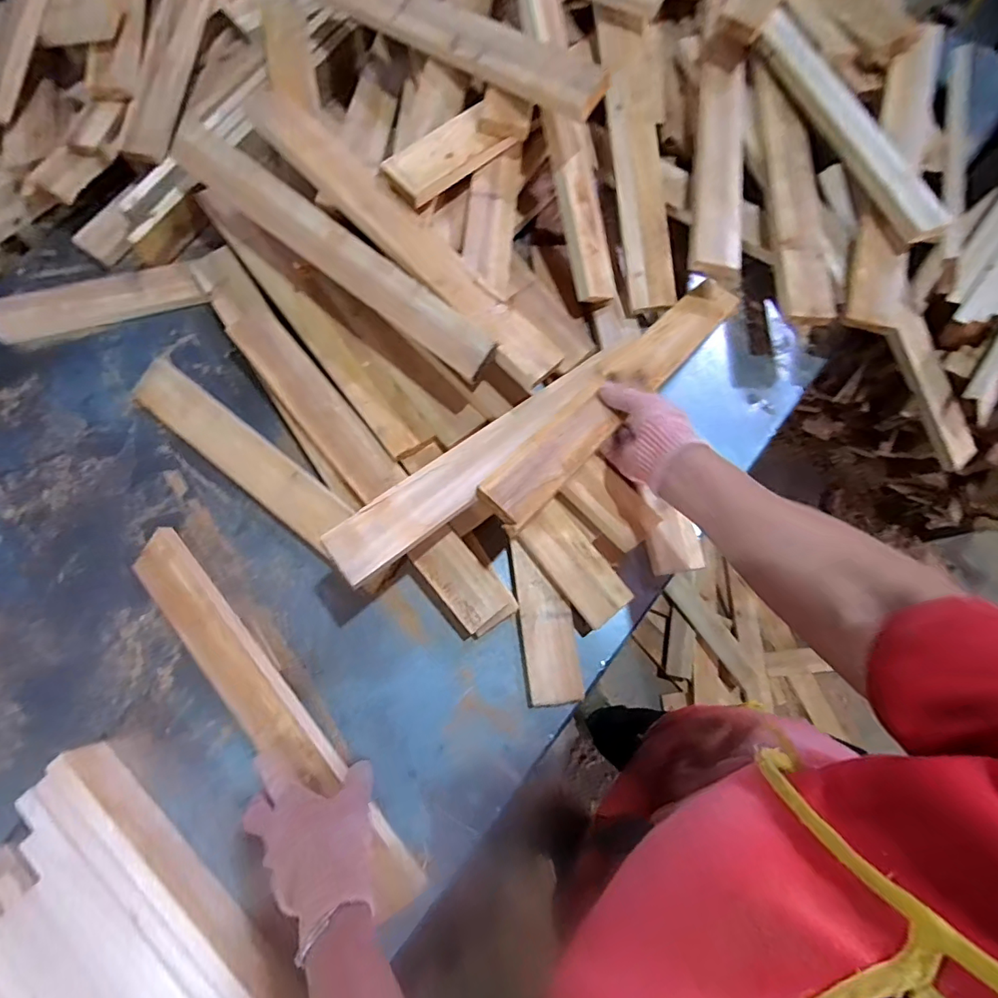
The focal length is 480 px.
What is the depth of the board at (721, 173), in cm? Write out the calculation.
Opposite edges: (719, 66), (714, 277)
Real size ≈ 30.1 cm
Size in pixels = √((719 - 714)² + (277 - 66)²) = 211 px
Distance = focal length · real size / size in pixels = 480 · 30.1 / 211 = 68.5 cm
